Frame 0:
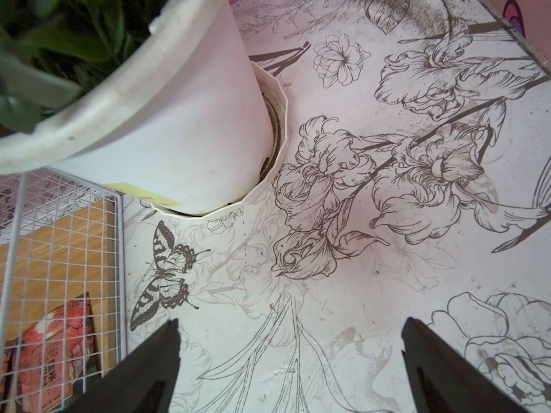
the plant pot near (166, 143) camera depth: 12.2 centimetres
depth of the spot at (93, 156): 11.2 centimetres
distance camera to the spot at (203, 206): 19.5 centimetres
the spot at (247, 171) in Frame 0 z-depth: 18.8 centimetres
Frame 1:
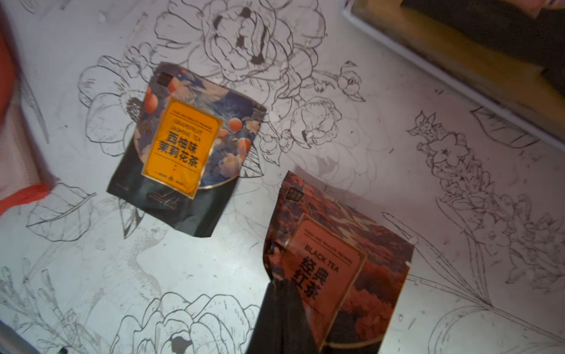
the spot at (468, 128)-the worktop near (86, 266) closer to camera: The spot at (468, 128)
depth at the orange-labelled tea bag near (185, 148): 13.2 centimetres
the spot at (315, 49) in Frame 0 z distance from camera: 24.6 centimetres
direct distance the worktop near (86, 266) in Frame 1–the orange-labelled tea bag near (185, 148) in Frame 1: 11.3 centimetres
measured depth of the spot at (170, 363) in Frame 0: 9.2 centimetres
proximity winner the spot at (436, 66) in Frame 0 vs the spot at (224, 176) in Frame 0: The spot at (224, 176) in Frame 0
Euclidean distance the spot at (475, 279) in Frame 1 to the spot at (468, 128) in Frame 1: 8.6 centimetres
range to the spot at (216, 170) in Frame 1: 13.2 centimetres
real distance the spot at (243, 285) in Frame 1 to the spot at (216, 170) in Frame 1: 7.4 centimetres
